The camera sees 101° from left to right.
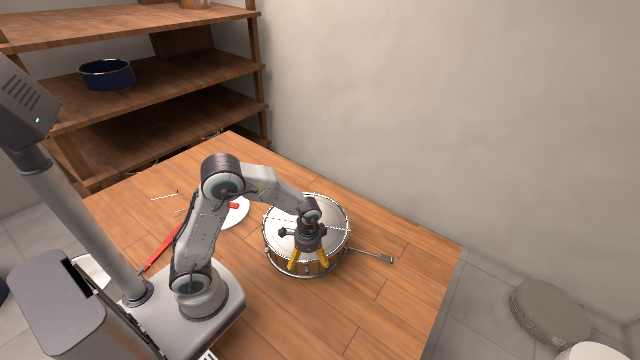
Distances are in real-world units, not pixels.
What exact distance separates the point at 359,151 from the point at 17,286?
212.4cm

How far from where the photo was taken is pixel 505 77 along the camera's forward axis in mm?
1478

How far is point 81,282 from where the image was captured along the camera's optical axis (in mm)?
639

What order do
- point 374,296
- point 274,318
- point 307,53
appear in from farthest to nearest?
1. point 307,53
2. point 374,296
3. point 274,318

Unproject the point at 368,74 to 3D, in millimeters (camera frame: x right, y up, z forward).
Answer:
(354, 769, 1947)

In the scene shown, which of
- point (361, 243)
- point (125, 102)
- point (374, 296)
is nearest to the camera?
point (374, 296)

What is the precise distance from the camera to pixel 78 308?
0.47 meters

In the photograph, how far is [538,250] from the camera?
73.06 inches

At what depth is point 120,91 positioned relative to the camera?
180.6cm

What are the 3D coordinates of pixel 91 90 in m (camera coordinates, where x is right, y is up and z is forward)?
(-1.537, 0.602, 1.796)

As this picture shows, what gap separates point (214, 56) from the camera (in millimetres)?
2478

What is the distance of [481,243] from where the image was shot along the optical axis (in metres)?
2.10

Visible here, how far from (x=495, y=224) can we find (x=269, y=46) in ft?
7.65

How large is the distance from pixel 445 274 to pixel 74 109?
221.2cm

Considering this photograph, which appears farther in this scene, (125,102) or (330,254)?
(125,102)

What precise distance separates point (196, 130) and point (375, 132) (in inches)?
57.60

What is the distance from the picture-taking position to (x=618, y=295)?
1696 millimetres

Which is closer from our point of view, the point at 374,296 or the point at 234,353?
the point at 234,353

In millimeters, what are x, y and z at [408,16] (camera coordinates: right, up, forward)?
(533, 985, 1609)

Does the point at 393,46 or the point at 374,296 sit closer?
the point at 374,296

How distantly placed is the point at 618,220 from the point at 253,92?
9.666 feet

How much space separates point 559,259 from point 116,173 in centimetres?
300.1

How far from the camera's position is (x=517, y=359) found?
1.59m
